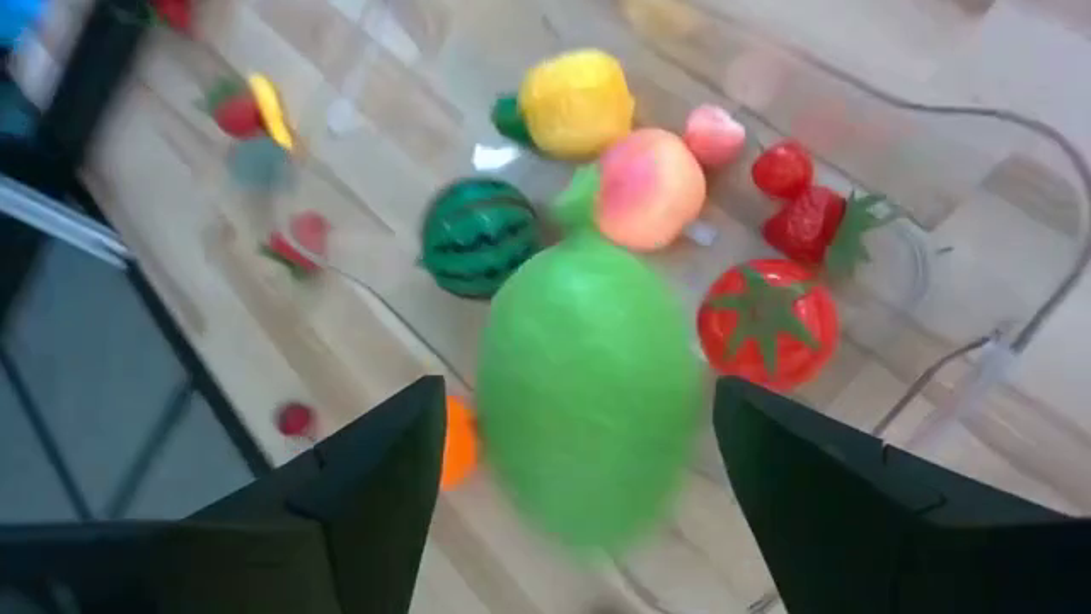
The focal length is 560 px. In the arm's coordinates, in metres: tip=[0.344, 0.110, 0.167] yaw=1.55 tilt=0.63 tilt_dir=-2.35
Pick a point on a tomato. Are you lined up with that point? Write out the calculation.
Tomato: pixel (767, 314)
Where the gripper would land if it went straight down: (740, 362)
Gap right in the picture ≈ 0.019 m
Gap up in the picture ≈ 0.021 m
Picture right, in the arm's axes = (cos(yaw), sin(yaw)) = (cos(1.55), sin(1.55)) = (0.021, 1.000)
Picture up, in the arm's axes = (-sin(yaw), cos(yaw)) = (-1.000, 0.021)
Move = gap right · picture right + gap up · picture up = 0.019 · (0.021, 1.000) + 0.021 · (-1.000, 0.021) = (-0.021, 0.019) m
Target = tip + move = (0.344, 0.110) + (-0.021, 0.019) = (0.323, 0.129) m
Distance to move = √((-0.021)² + 0.019²) = 0.028 m
Lined up (within 0.02 m)? 0.028 ≥ 0.02, so no
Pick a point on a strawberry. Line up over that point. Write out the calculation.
Strawberry: pixel (309, 227)
Where the gripper would land if it went straight down: (740, 362)
Gap right in the picture ≈ -0.284 m
Gap up in the picture ≈ 0.089 m
Picture right, in the arm's axes = (cos(yaw), sin(yaw)) = (cos(1.55), sin(1.55)) = (0.021, 1.000)
Picture up, in the arm's axes = (-sin(yaw), cos(yaw)) = (-1.000, 0.021)
Move = gap right · picture right + gap up · picture up = -0.284 · (0.021, 1.000) + 0.089 · (-1.000, 0.021) = (-0.095, -0.282) m
Target = tip + move = (0.344, 0.110) + (-0.095, -0.282) = (0.249, -0.172) m
Distance to move = √((-0.095)² + (-0.282)²) = 0.298 m
Lined up already (within 0.02 m)? 0.298 ≥ 0.02, so no
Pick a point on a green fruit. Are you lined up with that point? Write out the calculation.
Green fruit: pixel (479, 237)
Where the gripper would land if it went straight down: (740, 362)
Gap right in the picture ≈ -0.107 m
Gap up in the picture ≈ 0.060 m
Picture right, in the arm's axes = (cos(yaw), sin(yaw)) = (cos(1.55), sin(1.55)) = (0.021, 1.000)
Picture up, in the arm's axes = (-sin(yaw), cos(yaw)) = (-1.000, 0.021)
Move = gap right · picture right + gap up · picture up = -0.107 · (0.021, 1.000) + 0.060 · (-1.000, 0.021) = (-0.062, -0.106) m
Target = tip + move = (0.344, 0.110) + (-0.062, -0.106) = (0.282, 0.004) m
Distance to move = √((-0.062)² + (-0.106)²) = 0.123 m
Lined up (within 0.02 m)? 0.123 ≥ 0.02, so no
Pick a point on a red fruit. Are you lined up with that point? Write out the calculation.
Red fruit: pixel (781, 171)
Where the gripper would land if it went straight down: (740, 362)
Gap right in the picture ≈ 0.022 m
Gap up in the picture ≈ 0.083 m
Picture right, in the arm's axes = (cos(yaw), sin(yaw)) = (cos(1.55), sin(1.55)) = (0.021, 1.000)
Picture up, in the arm's axes = (-sin(yaw), cos(yaw)) = (-1.000, 0.021)
Move = gap right · picture right + gap up · picture up = 0.022 · (0.021, 1.000) + 0.083 · (-1.000, 0.021) = (-0.083, 0.024) m
Target = tip + move = (0.344, 0.110) + (-0.083, 0.024) = (0.261, 0.134) m
Distance to move = √((-0.083)² + 0.024²) = 0.086 m
Lined up (within 0.02 m)? 0.086 ≥ 0.02, so no
